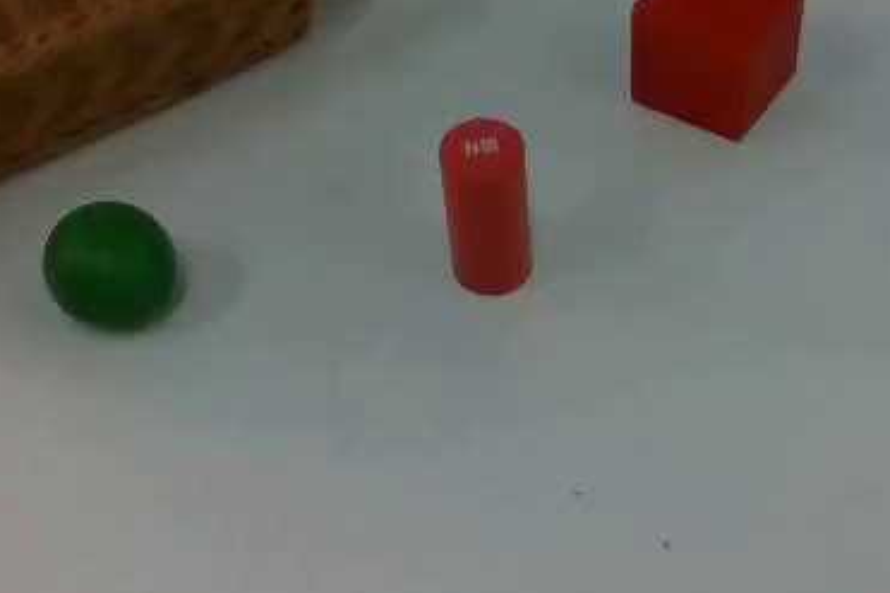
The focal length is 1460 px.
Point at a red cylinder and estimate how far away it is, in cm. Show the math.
Location: (478, 152)
Edge pixels: (446, 209), (527, 203)
Apparent span = √((527 − 446)² + (209 − 203)²) = 81 px
True span ≈ 2.8 cm
Distance = focal length × true span ÷ apparent span = 1460 × 2.8 ÷ 81 = 50.5 cm
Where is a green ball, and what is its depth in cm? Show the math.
Location: (111, 260)
Edge pixels: (111, 202), (111, 330)
Apparent span = 330 − 202 = 128 px
True span ≈ 4.4 cm
Distance = focal length × true span ÷ apparent span = 1460 × 4.4 ÷ 128 = 50.2 cm
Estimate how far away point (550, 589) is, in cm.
44.3
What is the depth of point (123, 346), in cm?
51.5
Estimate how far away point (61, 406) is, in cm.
49.8
